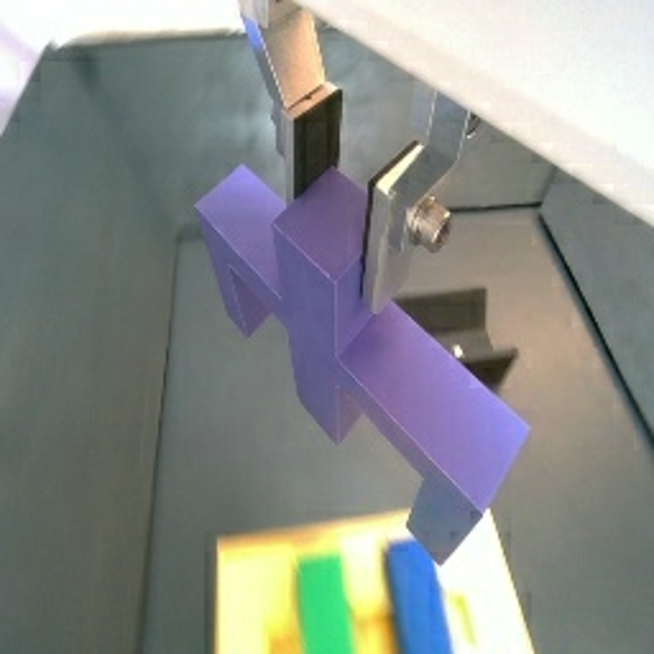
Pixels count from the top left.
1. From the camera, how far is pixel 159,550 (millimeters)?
374
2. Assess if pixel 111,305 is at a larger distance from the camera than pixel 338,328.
yes
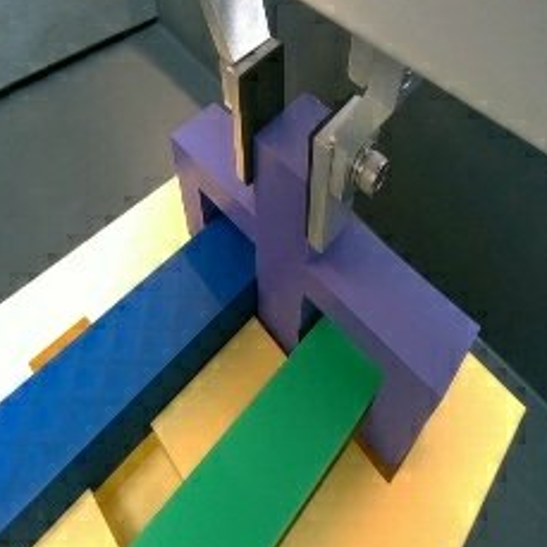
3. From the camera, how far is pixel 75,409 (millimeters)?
155
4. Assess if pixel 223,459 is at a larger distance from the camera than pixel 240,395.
no
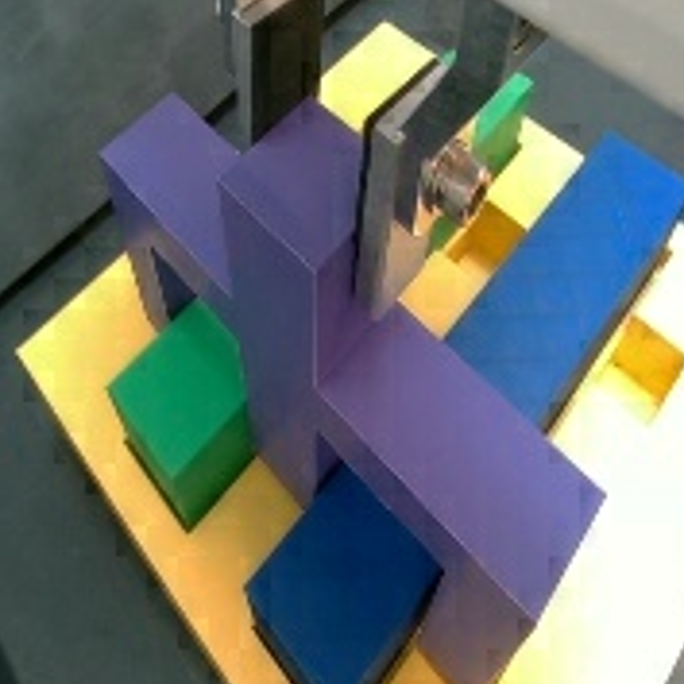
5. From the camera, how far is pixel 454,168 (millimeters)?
116
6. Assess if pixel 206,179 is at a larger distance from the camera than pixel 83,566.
no
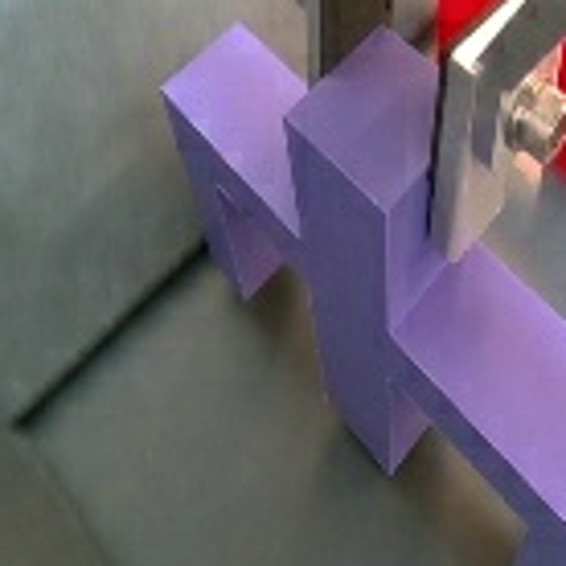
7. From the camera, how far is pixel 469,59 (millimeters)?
113
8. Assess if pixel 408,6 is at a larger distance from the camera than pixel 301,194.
yes
